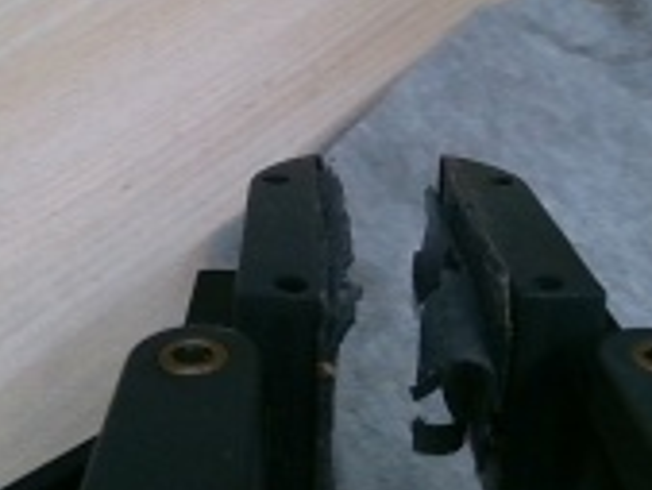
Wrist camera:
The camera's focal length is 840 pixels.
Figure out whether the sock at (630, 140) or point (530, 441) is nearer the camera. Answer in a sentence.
When point (530, 441) and the sock at (630, 140) are compared by distance to the camera, the closer is point (530, 441).
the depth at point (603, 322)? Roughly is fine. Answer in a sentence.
The estimated depth of point (603, 322) from the camera is 8 centimeters.
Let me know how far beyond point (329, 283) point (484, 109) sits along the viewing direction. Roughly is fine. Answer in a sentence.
The depth offset of point (484, 109) relative to point (329, 283) is 9 centimeters.
